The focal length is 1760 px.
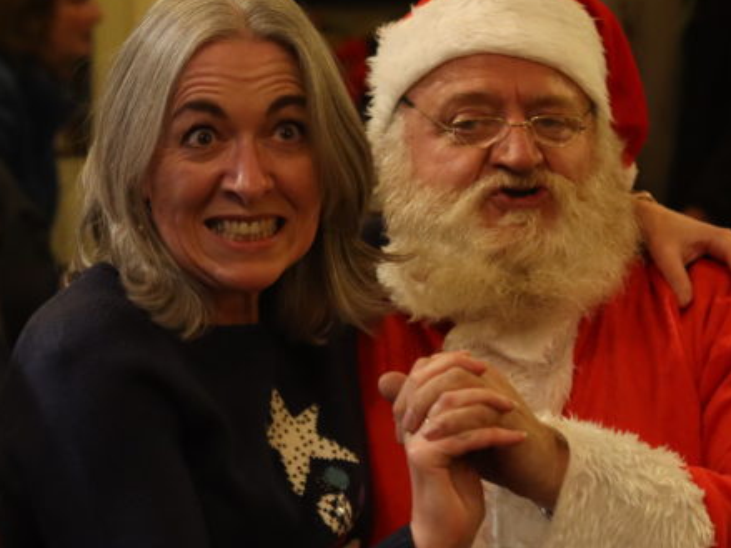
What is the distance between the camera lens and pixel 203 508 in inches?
65.5

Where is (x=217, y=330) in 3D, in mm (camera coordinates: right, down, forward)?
(-147, 56, 1757)

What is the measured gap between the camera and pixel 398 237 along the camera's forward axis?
6.64ft

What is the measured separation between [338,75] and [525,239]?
11.1 inches

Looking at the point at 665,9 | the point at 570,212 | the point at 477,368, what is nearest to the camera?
the point at 477,368

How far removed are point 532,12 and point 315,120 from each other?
14.4 inches

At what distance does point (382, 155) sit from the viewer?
6.81 feet

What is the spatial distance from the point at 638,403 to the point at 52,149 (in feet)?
8.07

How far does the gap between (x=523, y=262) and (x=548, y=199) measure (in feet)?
0.26

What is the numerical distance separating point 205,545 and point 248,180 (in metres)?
0.35

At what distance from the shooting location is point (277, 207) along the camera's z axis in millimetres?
1764

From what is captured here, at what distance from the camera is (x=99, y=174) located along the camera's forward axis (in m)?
1.76

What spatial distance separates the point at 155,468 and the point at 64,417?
3.8 inches

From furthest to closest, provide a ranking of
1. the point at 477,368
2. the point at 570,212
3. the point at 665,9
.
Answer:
the point at 665,9 > the point at 570,212 > the point at 477,368

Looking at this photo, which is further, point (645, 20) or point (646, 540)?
point (645, 20)

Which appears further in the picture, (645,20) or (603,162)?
(645,20)

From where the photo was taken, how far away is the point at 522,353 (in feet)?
6.44

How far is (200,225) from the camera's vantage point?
1.75 meters

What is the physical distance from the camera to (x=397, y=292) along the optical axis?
6.60 feet

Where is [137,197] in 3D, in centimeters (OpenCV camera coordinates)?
(-22, -7, 173)

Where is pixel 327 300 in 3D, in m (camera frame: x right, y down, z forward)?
(-0.04, 0.03, 1.89)

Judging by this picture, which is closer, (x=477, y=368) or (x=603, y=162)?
(x=477, y=368)

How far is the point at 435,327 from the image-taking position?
2.04 metres
